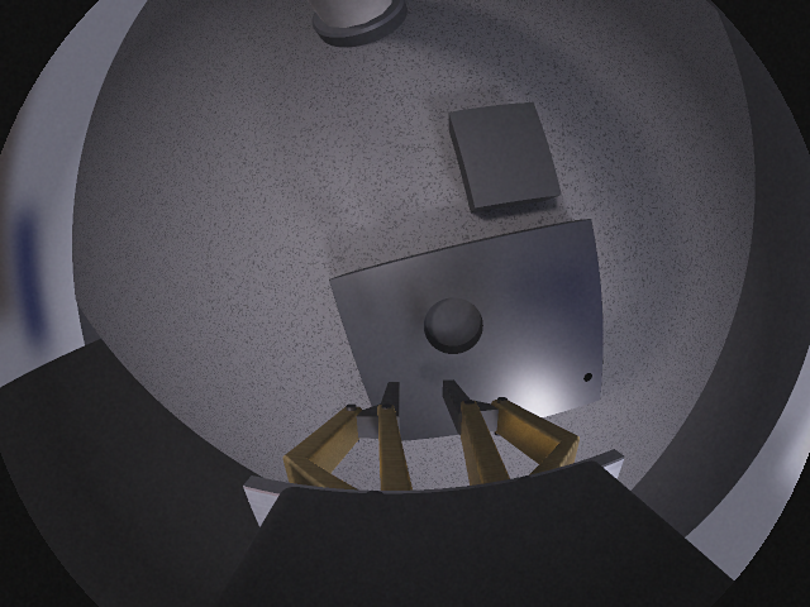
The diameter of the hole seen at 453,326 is 4.0 cm.
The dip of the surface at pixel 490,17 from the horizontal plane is 0°.
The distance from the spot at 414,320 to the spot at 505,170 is 11.6 cm.
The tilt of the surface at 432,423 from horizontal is 0°.
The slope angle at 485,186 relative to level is 0°.
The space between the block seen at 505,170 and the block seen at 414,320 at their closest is 1.9 cm.
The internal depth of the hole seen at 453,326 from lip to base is 1.5 cm.
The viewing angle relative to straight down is 17°.
